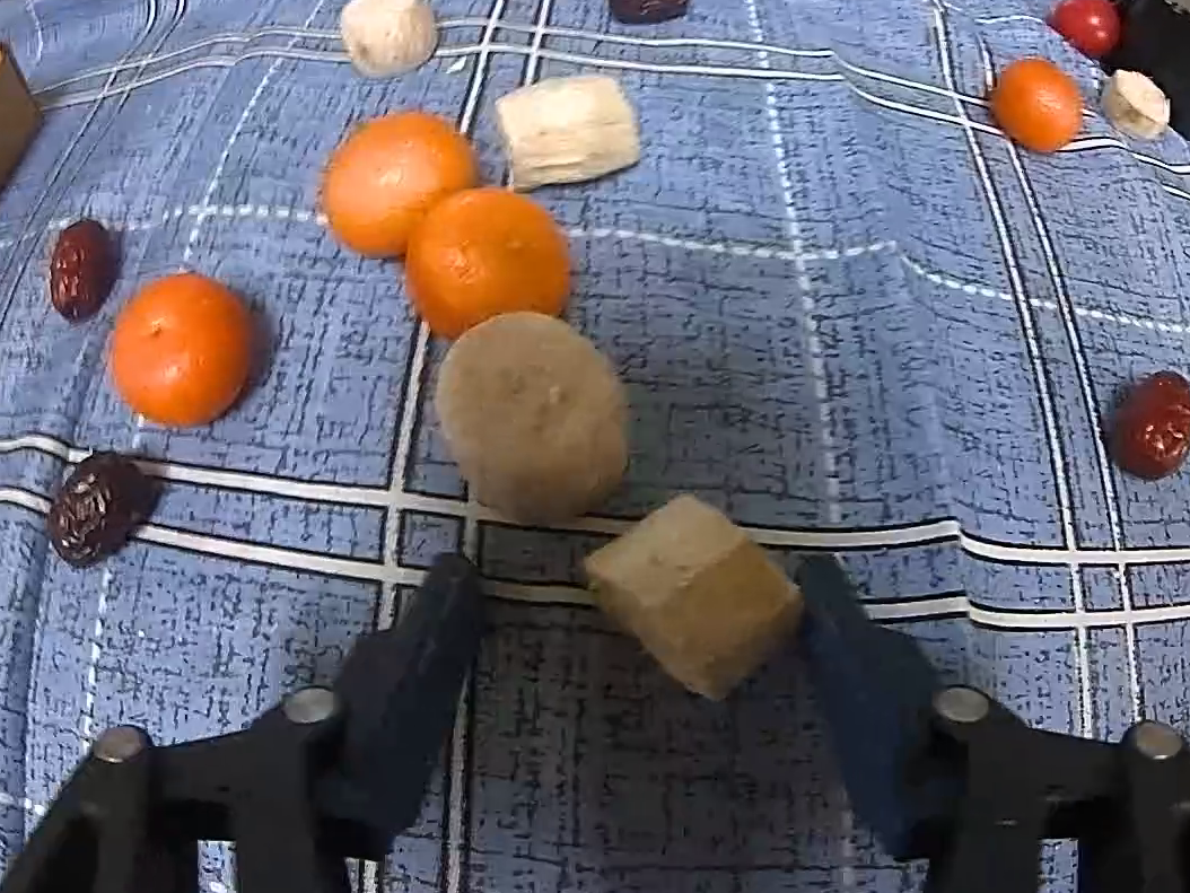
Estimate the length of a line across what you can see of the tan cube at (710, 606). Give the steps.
Actual span ≈ 2.9 cm
Endpoints: (632, 529), (765, 659)
Span in the image = √((765 − 632)² + (659 − 529)²) = 186 px
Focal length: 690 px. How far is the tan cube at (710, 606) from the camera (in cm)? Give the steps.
Depth = focal length × actual span ÷ span in the image = 690 × 2.9 ÷ 186 = 10.8 cm
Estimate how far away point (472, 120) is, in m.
0.179
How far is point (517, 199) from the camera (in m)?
0.134
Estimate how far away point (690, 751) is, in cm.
11.2
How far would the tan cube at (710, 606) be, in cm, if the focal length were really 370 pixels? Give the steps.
Depth = focal length × actual span ÷ span in the image = 370 × 2.9 ÷ 186 = 5.8 cm
